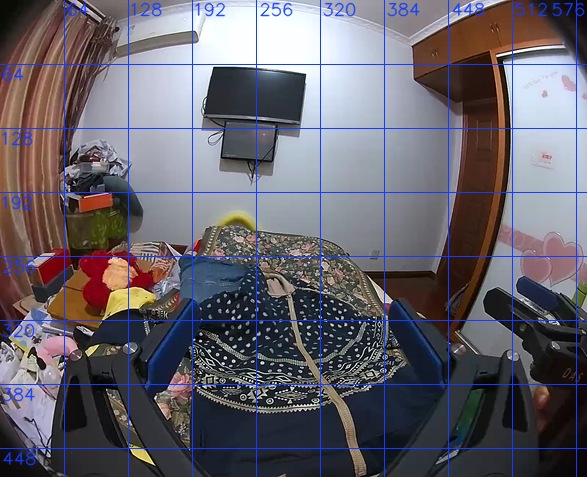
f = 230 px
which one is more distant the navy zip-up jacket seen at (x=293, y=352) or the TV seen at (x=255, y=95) the TV
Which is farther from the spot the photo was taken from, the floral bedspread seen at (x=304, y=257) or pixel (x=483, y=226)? pixel (x=483, y=226)
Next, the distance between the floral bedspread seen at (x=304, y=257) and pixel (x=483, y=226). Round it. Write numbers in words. one hundred seventy-four centimetres
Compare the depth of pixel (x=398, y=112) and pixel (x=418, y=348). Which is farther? pixel (x=398, y=112)
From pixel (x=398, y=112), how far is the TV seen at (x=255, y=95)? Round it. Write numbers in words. one hundred twenty-five centimetres
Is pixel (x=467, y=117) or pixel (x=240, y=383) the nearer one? pixel (x=240, y=383)
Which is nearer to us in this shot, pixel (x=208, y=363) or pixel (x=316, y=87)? pixel (x=208, y=363)
